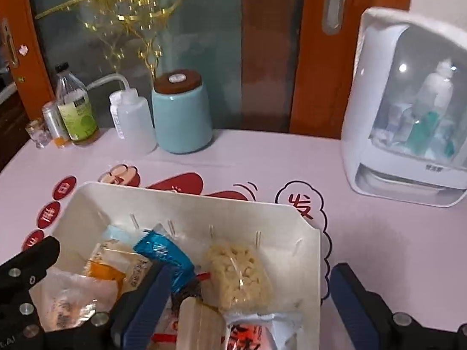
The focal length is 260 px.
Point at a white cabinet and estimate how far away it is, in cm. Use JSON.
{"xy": [425, 117], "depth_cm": 30.6}
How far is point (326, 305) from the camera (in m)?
0.295
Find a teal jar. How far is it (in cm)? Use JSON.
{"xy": [183, 112], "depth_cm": 41.4}
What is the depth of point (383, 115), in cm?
30.6
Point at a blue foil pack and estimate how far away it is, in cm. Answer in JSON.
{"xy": [164, 250], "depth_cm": 27.5}
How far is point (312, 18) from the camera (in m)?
0.368
